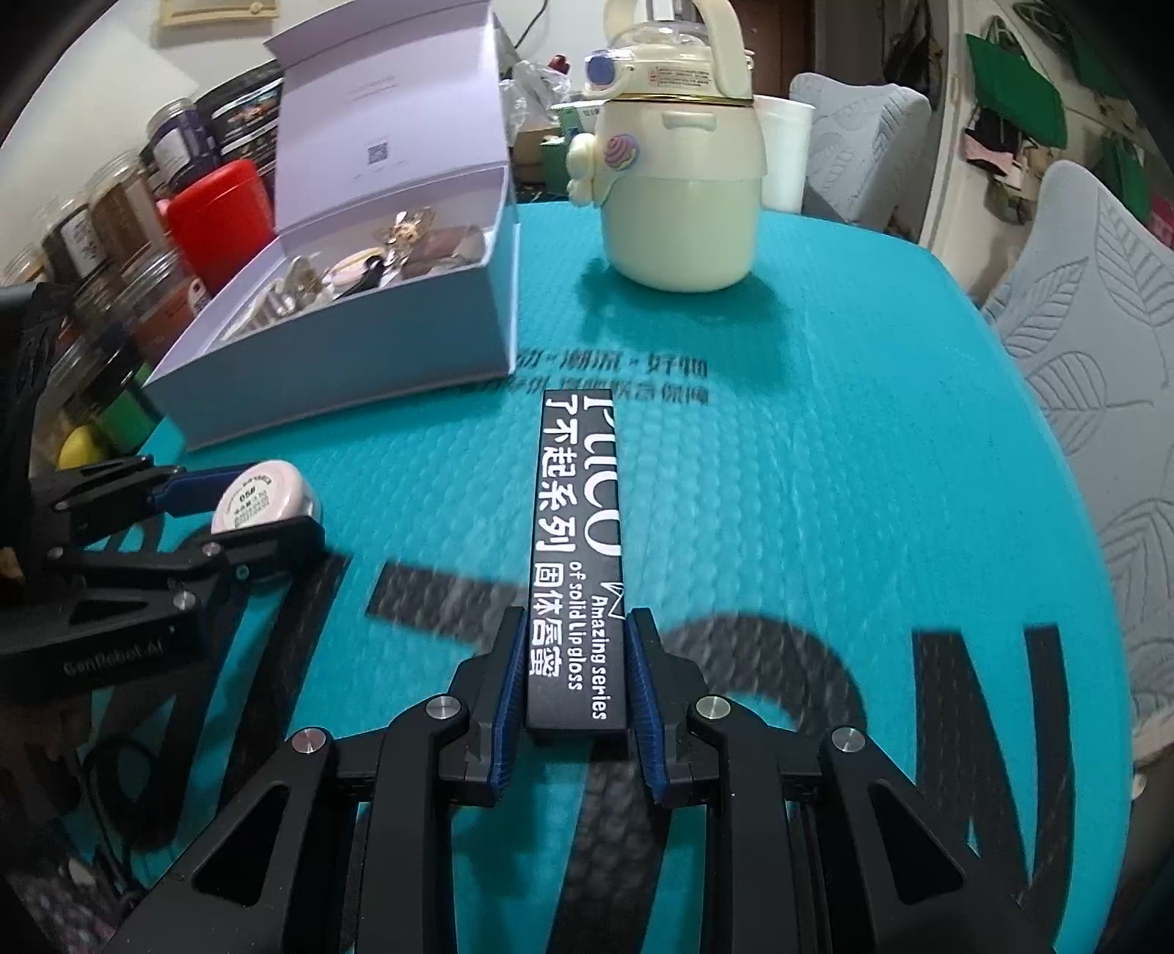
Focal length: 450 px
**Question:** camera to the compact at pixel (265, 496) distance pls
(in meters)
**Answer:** 0.144

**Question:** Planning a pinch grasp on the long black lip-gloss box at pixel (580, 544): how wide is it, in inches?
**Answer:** 1.0

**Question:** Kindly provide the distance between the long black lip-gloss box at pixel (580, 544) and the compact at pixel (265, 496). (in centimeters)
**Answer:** 12.4

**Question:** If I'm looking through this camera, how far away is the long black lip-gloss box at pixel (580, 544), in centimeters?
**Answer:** 12.4

